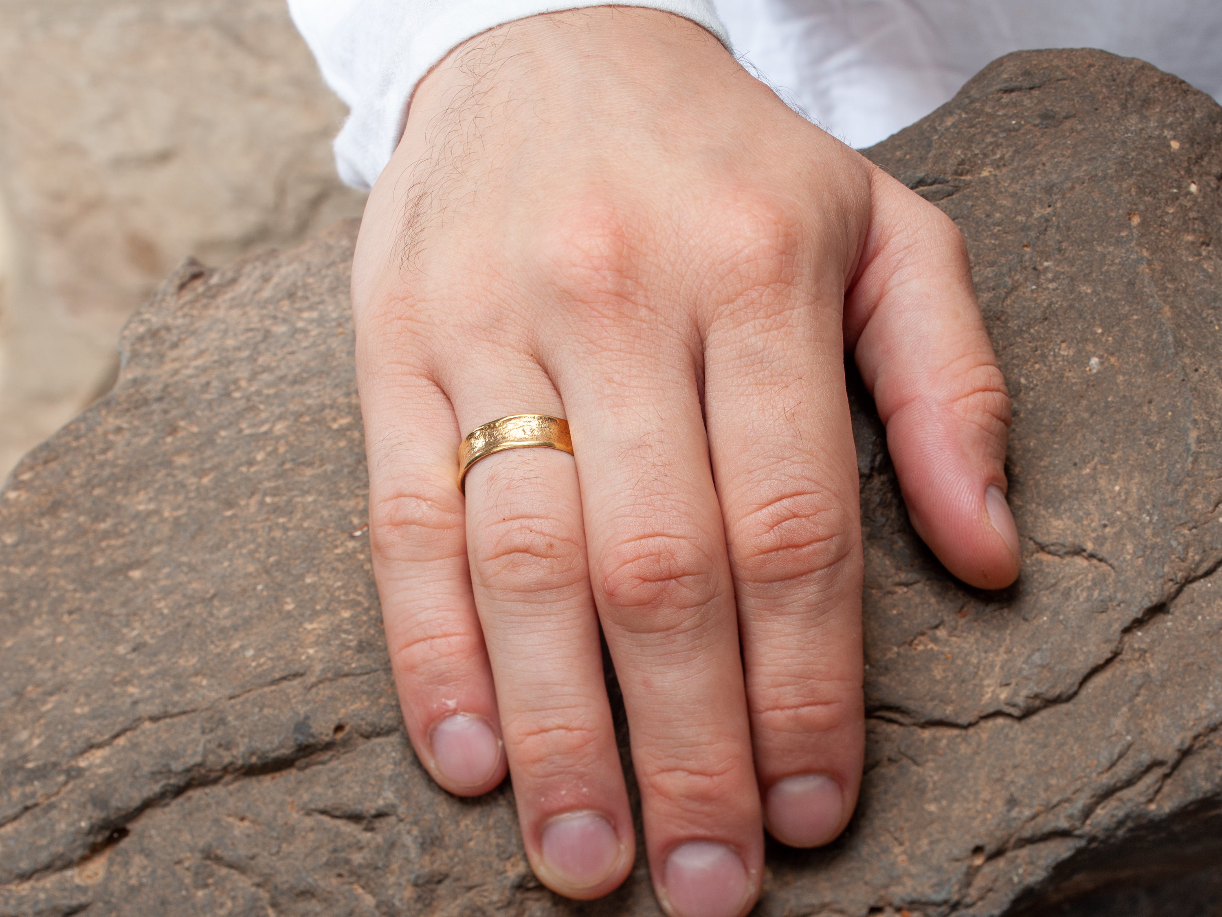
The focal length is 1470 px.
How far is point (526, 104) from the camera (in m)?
0.29
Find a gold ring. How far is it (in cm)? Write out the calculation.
Position in the image: (512, 439)
Opposite edges: (458, 454), (567, 424)
Span in pixels = √((567 − 458)² + (454 − 424)²) = 113 px
True span ≈ 2.0 cm
Distance = focal length × true span / span in pixels = 1470 × 2.0 / 113 = 26.0 cm
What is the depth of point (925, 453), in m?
0.27
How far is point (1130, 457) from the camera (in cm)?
27.8
